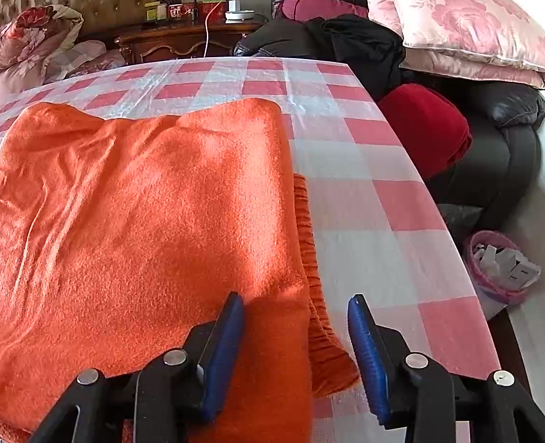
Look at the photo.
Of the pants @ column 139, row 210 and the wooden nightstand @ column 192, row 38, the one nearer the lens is the pants.
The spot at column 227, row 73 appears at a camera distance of 39 centimetres.
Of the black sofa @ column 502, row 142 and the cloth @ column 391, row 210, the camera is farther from the black sofa.
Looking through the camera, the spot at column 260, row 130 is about 17 centimetres away.
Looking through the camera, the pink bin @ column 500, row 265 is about 59 centimetres away.
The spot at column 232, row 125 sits 18 centimetres from the camera.
